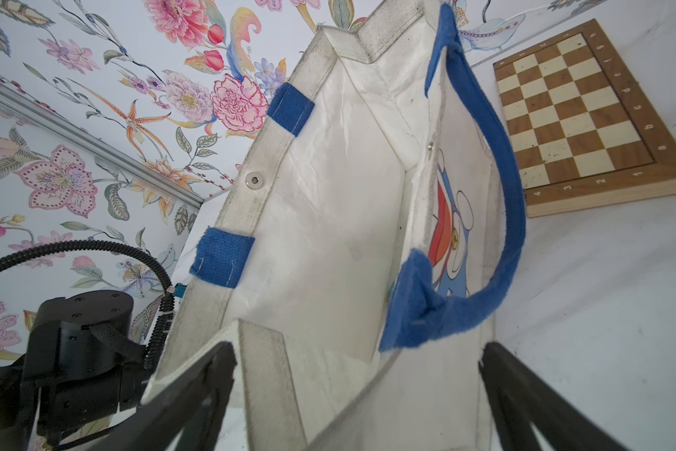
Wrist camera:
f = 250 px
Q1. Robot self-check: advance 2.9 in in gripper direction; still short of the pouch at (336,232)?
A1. Yes.

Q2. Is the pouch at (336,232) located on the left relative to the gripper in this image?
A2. Yes.

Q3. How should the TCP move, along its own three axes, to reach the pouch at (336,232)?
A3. Left 0.9 in, down 2.0 in, forward 6.9 in.

